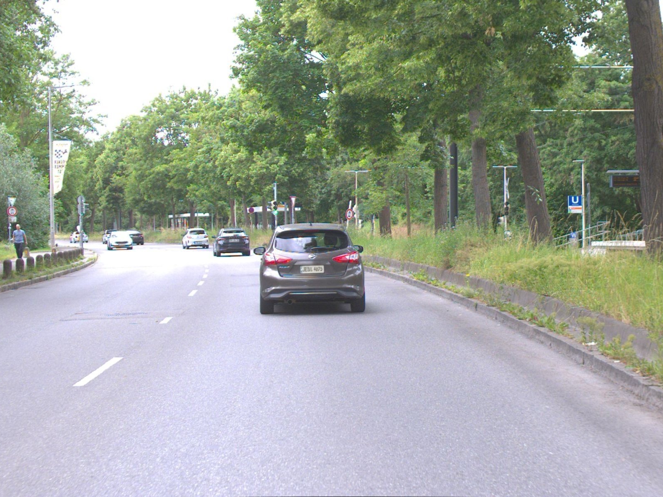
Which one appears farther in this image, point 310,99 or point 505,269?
point 310,99

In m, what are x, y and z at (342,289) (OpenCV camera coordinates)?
(0.18, 0.65, 22.65)

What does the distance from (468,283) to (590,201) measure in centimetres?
4734

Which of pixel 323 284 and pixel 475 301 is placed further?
pixel 475 301

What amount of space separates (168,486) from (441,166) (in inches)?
1488

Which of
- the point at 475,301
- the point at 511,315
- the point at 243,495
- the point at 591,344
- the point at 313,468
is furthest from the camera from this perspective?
the point at 475,301

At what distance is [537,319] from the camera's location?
19.5 metres

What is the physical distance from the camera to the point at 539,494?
8.16m

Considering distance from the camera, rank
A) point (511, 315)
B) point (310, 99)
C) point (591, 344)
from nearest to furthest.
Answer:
point (591, 344), point (511, 315), point (310, 99)

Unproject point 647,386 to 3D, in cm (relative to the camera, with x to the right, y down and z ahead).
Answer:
(274, 119, 1228)

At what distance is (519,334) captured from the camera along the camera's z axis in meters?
19.3

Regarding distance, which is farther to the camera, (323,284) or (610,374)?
(323,284)

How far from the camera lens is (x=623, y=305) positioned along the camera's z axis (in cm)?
1630

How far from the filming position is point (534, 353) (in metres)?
16.7

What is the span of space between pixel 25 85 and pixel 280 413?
2911 centimetres

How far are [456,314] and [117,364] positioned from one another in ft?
29.3

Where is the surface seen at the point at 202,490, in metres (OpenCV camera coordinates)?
(-0.75, 1.40, 8.27)

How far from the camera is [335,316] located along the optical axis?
23.7m

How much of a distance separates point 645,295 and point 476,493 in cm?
758

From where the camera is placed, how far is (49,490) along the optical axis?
8.29m

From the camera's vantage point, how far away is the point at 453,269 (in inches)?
1265

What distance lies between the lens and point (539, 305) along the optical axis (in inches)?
834

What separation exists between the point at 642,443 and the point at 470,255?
65.8 feet
